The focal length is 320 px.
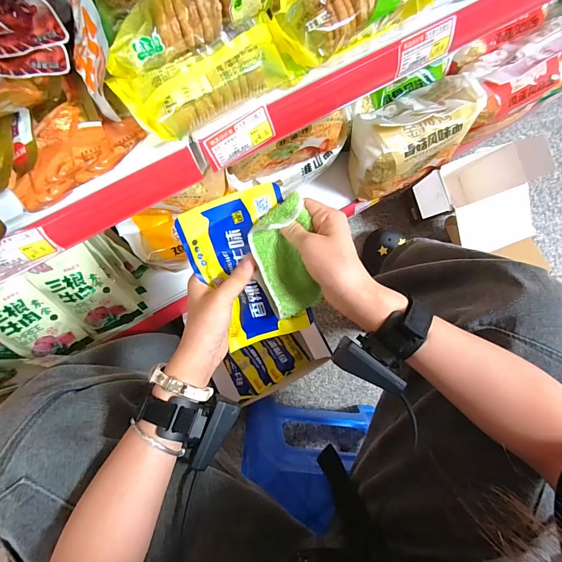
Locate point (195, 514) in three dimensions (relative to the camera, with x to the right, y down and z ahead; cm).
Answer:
(-8.7, 23.8, 32.9)

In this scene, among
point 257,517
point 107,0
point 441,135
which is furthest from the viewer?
point 441,135

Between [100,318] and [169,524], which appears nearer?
[169,524]

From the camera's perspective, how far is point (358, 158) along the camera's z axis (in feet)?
2.009

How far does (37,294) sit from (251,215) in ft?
1.501

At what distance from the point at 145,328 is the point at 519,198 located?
2.643 feet

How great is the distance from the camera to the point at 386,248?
0.721 meters

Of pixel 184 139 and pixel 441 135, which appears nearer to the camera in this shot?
pixel 184 139

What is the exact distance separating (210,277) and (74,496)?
0.745 feet

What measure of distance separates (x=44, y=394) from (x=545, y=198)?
1088 millimetres

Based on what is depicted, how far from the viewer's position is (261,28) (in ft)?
0.972

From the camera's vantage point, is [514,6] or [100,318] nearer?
[514,6]

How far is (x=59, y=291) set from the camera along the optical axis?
1.818ft

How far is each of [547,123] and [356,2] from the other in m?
0.844

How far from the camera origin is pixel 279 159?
1.743 feet

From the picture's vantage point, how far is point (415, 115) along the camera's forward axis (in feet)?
1.763

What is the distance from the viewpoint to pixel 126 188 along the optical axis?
331 mm

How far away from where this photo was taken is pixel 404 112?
0.561 m

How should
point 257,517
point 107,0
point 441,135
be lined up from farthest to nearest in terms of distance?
1. point 441,135
2. point 257,517
3. point 107,0

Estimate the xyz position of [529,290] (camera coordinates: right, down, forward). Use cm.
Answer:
(24.3, 1.0, 31.6)

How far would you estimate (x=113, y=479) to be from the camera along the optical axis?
0.267 metres

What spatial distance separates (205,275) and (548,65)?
74.1 centimetres

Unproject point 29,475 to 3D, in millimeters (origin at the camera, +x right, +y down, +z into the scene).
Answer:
(-213, 165, 274)
